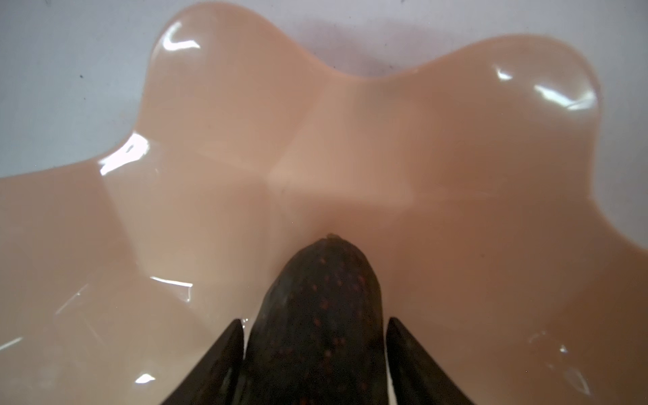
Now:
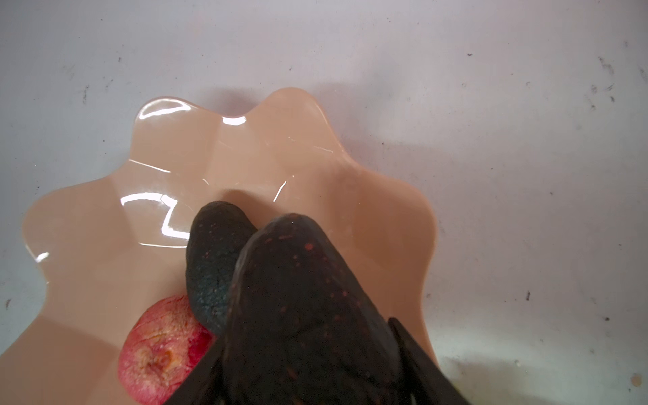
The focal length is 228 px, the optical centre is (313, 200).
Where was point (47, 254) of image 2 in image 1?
out of view
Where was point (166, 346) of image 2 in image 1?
out of view
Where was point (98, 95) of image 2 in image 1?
out of view
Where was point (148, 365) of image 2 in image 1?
out of view
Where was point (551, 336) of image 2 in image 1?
out of view
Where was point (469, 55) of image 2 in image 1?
out of view
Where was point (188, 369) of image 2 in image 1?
out of view
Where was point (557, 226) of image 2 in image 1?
out of view
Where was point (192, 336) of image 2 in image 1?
out of view
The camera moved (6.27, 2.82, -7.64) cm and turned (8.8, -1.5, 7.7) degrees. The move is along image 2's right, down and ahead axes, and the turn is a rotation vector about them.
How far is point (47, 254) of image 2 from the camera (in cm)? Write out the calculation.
In image 1: out of view, so can't triangulate
Depth ≈ 14.8 cm
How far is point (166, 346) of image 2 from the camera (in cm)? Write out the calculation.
In image 1: out of view, so can't triangulate
Depth ≈ 13.2 cm
